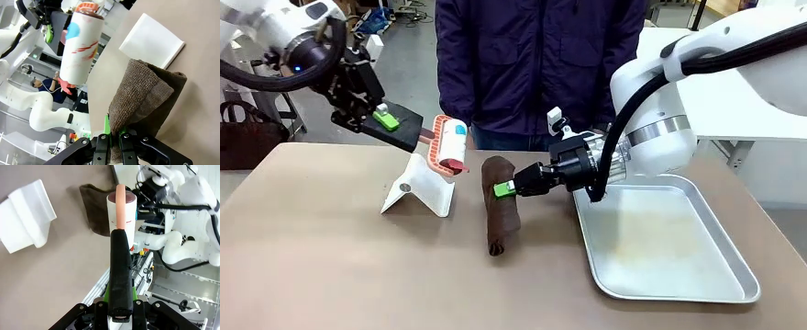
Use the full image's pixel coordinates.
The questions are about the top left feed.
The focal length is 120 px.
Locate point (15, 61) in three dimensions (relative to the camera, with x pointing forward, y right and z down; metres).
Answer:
(3.223, -3.070, -0.776)

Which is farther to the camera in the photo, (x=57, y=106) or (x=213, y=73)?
(x=57, y=106)

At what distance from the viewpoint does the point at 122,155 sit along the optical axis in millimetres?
81

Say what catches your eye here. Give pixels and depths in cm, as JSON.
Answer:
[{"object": "roller", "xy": [80, 44], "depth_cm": 15.7}, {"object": "cloth", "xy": [144, 93], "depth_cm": 10.6}]

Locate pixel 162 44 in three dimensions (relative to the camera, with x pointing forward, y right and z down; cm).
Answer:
(25.8, 11.9, -9.1)

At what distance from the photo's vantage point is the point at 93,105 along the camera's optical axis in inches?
21.32

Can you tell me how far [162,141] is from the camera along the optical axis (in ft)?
0.676

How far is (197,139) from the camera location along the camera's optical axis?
0.495 feet

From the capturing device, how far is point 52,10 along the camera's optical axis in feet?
0.810

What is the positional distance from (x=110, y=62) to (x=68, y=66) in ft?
1.269

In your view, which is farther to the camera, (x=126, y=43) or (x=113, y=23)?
(x=113, y=23)

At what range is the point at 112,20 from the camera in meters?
3.803

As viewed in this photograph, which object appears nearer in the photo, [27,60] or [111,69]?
[111,69]

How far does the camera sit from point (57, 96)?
7.878 feet

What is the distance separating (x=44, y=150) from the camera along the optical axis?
79.5 cm

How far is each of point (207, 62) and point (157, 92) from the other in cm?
15.9

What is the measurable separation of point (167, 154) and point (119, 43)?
1.715 ft

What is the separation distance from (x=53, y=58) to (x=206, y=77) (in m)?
5.757
